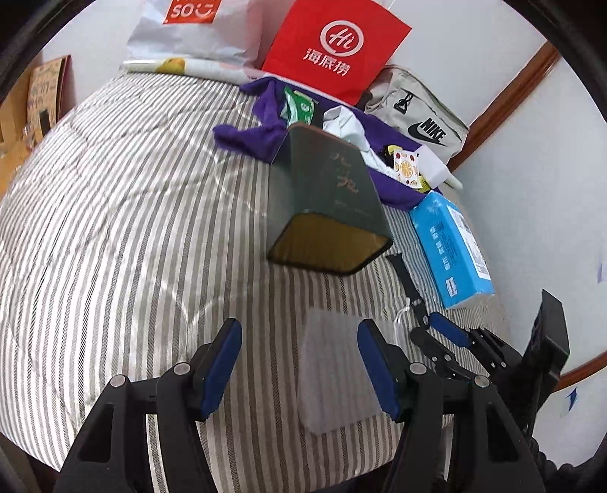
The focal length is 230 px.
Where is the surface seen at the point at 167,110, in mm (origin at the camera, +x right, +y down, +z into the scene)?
(-165, -192, 210)

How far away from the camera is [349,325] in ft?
0.597

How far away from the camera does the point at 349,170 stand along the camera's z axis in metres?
0.173

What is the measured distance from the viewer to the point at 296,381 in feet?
0.467

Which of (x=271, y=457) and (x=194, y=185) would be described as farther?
(x=194, y=185)

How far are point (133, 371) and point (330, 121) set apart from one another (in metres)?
0.343

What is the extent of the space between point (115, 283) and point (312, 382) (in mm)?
148

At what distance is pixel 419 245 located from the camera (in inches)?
11.74

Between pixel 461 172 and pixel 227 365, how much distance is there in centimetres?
93.6

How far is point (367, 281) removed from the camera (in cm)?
21.5

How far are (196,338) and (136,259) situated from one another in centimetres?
6.7

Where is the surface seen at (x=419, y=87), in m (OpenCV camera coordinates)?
(0.285, -0.420, 0.380)

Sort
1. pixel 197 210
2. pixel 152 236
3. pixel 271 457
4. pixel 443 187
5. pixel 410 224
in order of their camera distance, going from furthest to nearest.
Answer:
pixel 443 187 → pixel 410 224 → pixel 197 210 → pixel 152 236 → pixel 271 457

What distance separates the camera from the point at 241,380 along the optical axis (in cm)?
12.8

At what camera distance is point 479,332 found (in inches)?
7.72

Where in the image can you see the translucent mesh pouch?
[334,364]

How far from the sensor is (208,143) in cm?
21.0

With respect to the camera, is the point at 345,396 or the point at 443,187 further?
the point at 443,187
